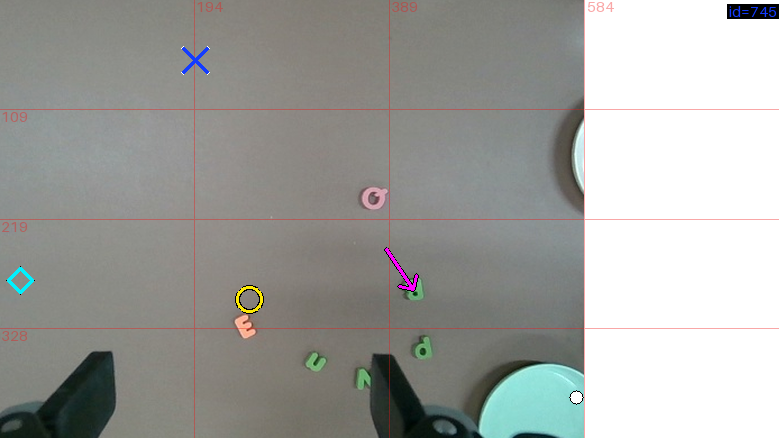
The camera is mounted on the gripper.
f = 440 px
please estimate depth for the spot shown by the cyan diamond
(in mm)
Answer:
about 593 mm
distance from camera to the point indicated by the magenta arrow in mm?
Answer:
about 649 mm
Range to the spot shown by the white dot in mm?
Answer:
about 684 mm
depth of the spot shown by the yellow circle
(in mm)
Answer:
about 630 mm
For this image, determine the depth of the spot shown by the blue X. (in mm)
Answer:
about 603 mm
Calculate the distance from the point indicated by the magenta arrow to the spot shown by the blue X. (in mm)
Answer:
about 455 mm
